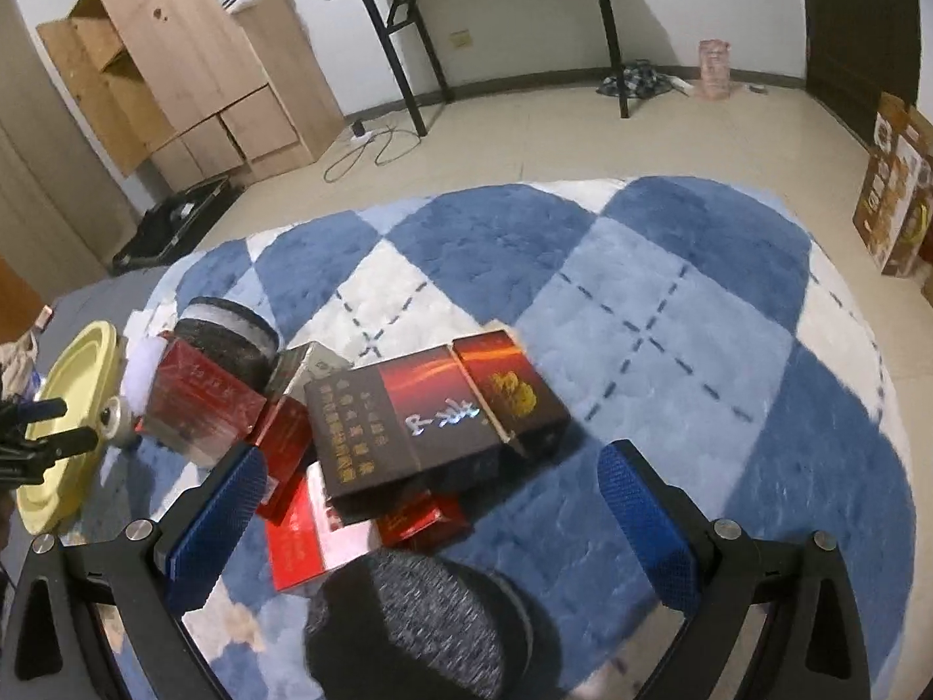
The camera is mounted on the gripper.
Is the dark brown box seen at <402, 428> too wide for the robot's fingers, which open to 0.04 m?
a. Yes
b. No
a.
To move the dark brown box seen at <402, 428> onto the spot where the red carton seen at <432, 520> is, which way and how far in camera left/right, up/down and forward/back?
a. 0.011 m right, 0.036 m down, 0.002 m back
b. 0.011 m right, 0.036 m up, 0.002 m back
a.
